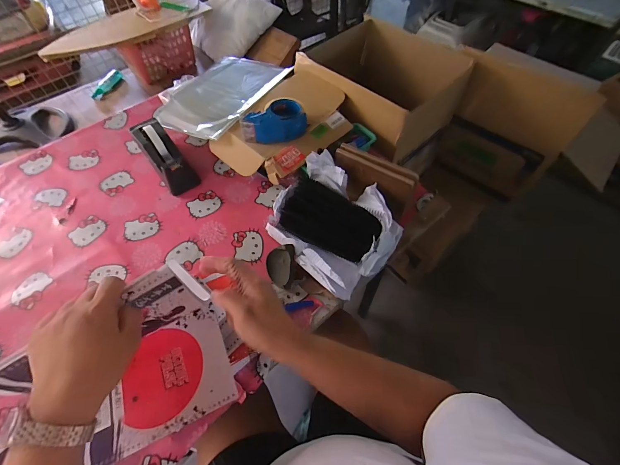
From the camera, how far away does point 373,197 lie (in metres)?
0.66

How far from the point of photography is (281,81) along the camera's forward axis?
906 millimetres

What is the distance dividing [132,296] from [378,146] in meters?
0.77

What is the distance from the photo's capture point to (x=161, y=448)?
19.23 inches

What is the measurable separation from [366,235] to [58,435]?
1.723 feet

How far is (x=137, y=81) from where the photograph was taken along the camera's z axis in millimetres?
1616

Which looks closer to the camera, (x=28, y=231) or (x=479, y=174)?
(x=28, y=231)

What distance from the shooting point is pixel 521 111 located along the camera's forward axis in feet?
3.11

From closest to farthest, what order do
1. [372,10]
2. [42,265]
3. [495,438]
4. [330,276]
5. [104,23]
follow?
[495,438] → [330,276] → [42,265] → [104,23] → [372,10]

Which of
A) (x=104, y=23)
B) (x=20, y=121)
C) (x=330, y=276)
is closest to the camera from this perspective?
(x=330, y=276)

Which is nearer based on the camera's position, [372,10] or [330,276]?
[330,276]

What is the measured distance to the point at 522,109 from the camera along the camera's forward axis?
3.085 feet

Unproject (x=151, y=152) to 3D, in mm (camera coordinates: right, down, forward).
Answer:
(-394, -200, 750)

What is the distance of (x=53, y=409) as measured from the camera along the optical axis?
0.816 ft

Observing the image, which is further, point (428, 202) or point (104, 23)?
point (104, 23)

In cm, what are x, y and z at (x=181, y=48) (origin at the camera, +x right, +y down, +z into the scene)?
(-66.7, -96.1, 157.3)

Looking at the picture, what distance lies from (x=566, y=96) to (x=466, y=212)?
0.49 m

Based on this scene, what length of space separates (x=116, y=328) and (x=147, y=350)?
6.35 inches

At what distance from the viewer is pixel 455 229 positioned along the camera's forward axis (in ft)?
3.83

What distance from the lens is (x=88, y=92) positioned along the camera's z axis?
59.04 inches

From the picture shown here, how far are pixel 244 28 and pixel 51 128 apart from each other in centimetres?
103.3

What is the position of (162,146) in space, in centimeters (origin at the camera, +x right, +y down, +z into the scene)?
(-36.5, -21.2, 74.6)
